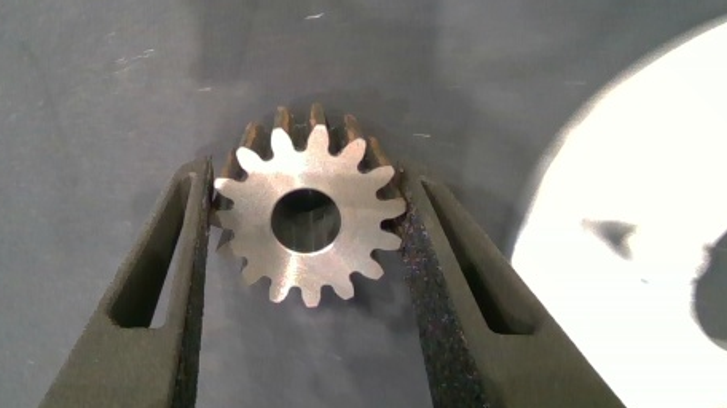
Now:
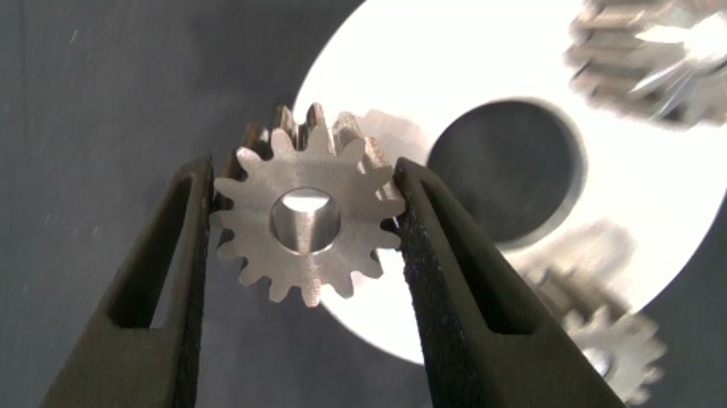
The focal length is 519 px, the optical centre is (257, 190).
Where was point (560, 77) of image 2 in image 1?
out of view
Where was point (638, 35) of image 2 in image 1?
out of view
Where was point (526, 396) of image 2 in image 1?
on the gripper
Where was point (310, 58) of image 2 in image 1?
[611, 87]
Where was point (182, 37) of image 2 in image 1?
[461, 34]
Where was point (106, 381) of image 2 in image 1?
on the gripper
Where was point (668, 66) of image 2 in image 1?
out of view
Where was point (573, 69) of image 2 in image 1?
out of view
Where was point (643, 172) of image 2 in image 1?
out of view
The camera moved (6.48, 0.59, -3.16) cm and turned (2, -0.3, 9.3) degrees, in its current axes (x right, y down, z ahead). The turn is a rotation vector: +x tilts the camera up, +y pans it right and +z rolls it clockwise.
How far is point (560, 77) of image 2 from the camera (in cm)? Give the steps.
Same point in image 1: out of view, so can't triangulate
Estimated depth ≈ 15.0 cm
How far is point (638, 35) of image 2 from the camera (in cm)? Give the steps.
Same point in image 1: out of view, so can't triangulate
Estimated depth ≈ 12.9 cm
